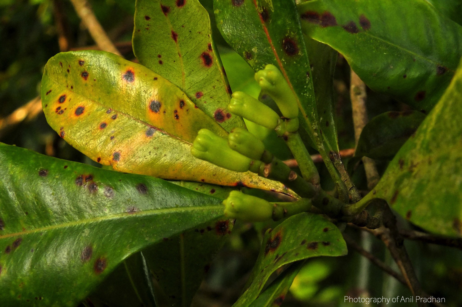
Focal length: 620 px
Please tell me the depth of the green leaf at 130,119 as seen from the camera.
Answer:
208 millimeters
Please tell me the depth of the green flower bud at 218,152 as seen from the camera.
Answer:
170 millimeters
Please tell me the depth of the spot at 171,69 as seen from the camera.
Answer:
211 millimeters
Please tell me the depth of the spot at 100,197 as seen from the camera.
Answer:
191 millimeters
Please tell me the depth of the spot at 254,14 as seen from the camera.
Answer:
194 millimeters
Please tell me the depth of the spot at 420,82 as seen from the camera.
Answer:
194 millimeters
